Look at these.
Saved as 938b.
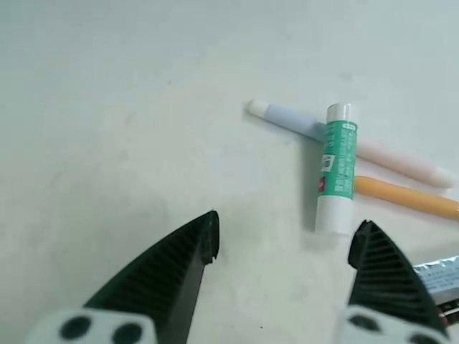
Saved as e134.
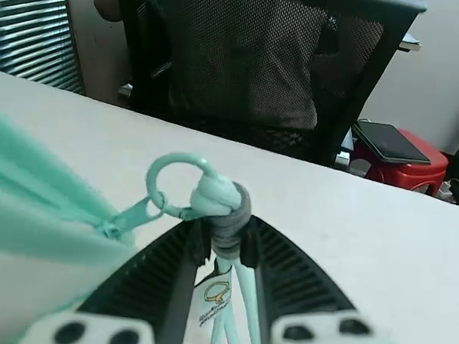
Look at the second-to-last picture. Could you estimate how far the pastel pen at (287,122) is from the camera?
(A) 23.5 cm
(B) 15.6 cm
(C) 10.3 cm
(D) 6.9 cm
A
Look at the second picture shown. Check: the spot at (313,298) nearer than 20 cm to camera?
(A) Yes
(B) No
A
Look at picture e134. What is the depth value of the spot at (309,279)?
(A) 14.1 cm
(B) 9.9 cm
B
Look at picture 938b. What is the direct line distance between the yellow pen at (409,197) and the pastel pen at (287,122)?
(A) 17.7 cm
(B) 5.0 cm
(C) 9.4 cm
C
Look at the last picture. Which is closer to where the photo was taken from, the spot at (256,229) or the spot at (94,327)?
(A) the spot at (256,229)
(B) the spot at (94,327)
B
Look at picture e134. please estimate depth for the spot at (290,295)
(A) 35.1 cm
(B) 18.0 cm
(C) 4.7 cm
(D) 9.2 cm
D
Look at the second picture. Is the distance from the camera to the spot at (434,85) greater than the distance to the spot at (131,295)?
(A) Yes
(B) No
A
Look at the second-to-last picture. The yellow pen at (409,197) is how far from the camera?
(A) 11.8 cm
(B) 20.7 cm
B
